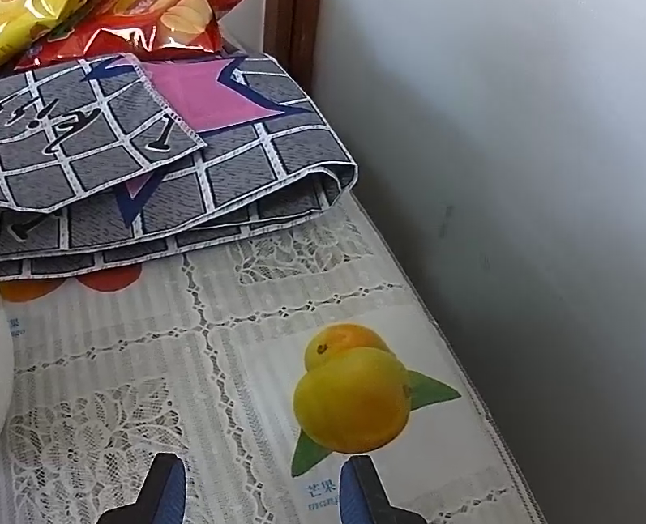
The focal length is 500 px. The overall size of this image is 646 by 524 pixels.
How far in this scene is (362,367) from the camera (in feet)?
0.737

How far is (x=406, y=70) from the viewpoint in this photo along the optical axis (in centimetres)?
43.0

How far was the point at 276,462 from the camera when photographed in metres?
0.190

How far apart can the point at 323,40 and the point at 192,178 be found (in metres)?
0.363

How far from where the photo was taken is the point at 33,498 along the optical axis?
0.158 meters

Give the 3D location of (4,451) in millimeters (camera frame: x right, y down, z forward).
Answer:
(-134, 77, 169)

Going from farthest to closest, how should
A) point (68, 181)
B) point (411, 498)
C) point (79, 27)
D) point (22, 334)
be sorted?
point (79, 27)
point (68, 181)
point (22, 334)
point (411, 498)

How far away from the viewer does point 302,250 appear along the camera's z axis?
27.1 cm

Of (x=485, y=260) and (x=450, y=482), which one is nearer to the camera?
(x=450, y=482)

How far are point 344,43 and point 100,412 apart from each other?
1.497ft

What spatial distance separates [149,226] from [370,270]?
11.8 centimetres

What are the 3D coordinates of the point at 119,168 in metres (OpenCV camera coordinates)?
(-0.110, -0.055, 0.258)

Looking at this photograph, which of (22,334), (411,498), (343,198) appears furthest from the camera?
(343,198)

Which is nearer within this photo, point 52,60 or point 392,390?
point 392,390

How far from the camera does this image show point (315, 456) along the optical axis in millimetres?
194

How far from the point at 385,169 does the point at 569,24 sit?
0.849 ft

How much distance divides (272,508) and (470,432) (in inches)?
3.76

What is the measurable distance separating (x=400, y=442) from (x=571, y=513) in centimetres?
23.0

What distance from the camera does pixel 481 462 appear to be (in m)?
0.202

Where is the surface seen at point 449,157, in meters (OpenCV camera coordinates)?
(0.107, -0.090, 0.408)

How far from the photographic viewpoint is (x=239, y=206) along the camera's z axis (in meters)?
0.246

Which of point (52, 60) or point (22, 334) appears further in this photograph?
point (52, 60)

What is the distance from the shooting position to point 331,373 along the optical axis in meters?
0.221
